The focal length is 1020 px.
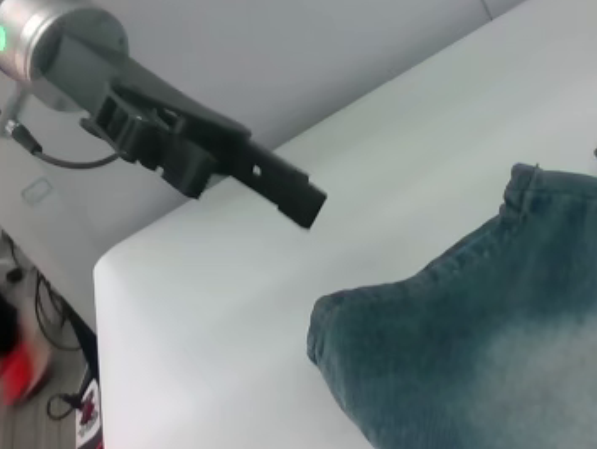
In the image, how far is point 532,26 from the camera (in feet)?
2.622

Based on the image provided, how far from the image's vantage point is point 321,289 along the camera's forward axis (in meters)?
0.615

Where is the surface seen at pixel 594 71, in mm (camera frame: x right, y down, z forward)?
(196, -101, 673)

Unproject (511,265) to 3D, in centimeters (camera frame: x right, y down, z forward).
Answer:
(10.7, 2.1, 51.5)

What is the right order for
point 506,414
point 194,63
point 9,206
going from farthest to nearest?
point 9,206
point 194,63
point 506,414

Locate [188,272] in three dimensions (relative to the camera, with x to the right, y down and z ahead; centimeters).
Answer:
(-7.9, 3.4, 73.6)

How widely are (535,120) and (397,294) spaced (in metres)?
0.197

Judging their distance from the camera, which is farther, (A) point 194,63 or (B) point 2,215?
(B) point 2,215

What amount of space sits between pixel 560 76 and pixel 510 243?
0.215 m

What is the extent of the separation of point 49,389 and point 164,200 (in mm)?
1650

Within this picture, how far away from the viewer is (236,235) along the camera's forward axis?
2.450 ft

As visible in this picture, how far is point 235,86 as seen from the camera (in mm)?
847

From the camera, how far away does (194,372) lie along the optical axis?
0.612 meters

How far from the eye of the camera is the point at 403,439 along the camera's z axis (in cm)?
45.8

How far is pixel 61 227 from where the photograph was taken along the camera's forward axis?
1659mm

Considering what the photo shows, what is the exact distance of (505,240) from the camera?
526 millimetres

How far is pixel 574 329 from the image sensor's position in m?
0.463

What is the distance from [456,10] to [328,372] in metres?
0.452

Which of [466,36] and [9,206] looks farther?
[9,206]

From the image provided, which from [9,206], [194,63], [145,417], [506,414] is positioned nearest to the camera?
[506,414]

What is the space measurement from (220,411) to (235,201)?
27.1 centimetres

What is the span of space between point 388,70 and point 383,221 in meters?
0.261

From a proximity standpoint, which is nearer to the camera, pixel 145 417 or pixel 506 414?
pixel 506 414
